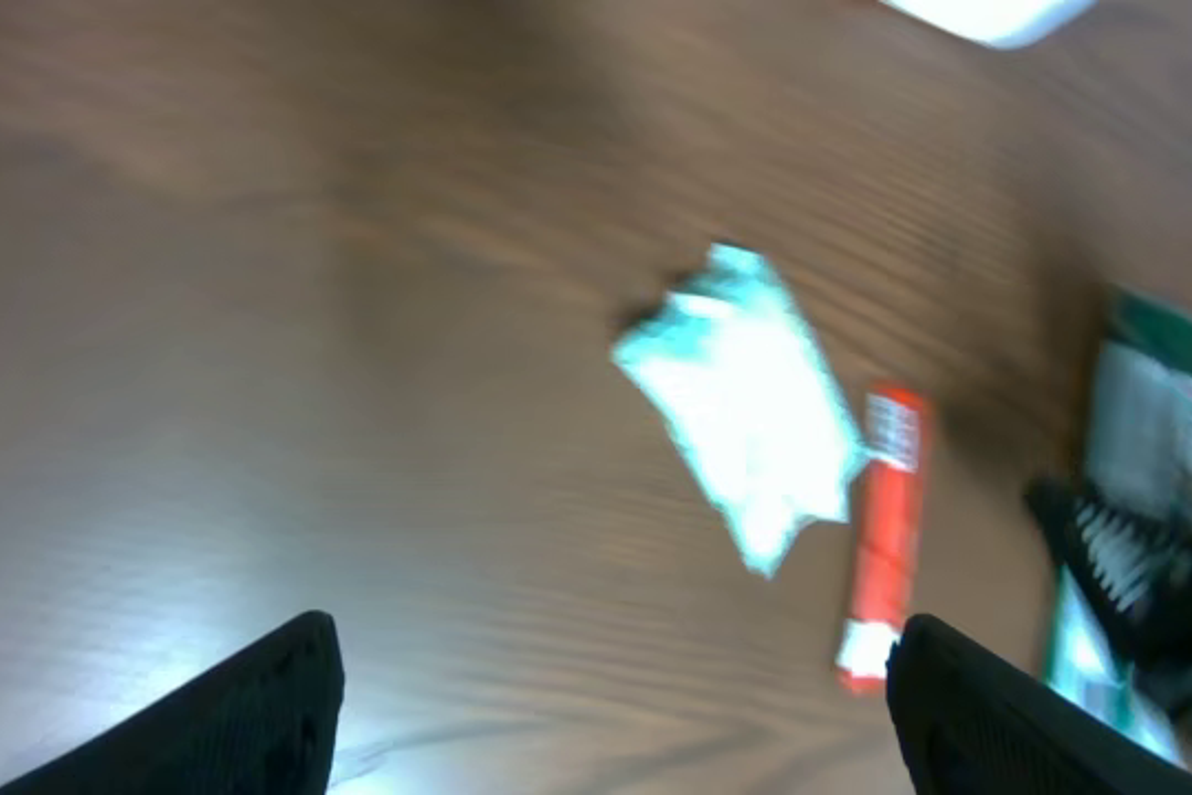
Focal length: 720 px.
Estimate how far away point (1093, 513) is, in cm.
30.2
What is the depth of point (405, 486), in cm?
28.7
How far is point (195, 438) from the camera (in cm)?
25.8
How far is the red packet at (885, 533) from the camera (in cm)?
38.6
